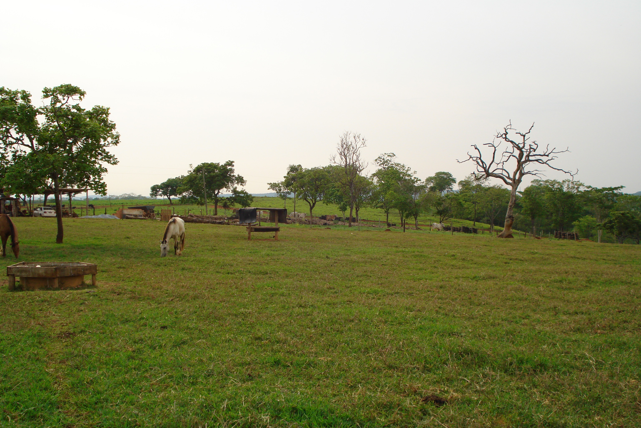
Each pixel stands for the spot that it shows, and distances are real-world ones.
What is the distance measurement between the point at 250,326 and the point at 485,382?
3.15 m

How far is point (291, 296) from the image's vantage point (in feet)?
23.0

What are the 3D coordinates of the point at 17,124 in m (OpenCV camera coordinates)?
(-10.37, -3.05, 11.96)

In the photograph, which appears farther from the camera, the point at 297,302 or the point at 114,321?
the point at 297,302

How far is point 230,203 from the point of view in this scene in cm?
4822

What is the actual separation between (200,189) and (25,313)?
4222cm

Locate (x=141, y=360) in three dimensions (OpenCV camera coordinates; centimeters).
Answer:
(-205, 168, 400)

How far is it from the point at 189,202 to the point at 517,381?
48702mm

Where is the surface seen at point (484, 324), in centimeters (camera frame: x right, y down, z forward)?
(263, 177, 561)

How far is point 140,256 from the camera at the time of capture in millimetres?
11852

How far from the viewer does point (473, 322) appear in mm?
5691

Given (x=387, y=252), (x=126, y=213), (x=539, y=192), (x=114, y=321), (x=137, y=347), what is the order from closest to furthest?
(x=137, y=347) → (x=114, y=321) → (x=387, y=252) → (x=126, y=213) → (x=539, y=192)

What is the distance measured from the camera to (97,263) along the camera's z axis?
33.9ft

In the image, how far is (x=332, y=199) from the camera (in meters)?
55.3

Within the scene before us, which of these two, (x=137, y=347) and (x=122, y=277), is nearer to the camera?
(x=137, y=347)

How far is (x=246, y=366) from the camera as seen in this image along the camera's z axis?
3900 mm

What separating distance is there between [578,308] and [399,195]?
3683cm

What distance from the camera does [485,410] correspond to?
3.18m

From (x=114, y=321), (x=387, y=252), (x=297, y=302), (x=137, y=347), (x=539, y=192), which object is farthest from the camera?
(x=539, y=192)

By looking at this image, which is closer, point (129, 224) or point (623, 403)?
point (623, 403)

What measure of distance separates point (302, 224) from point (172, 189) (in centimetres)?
4613

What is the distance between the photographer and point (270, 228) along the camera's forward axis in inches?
696

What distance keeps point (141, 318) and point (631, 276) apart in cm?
1285
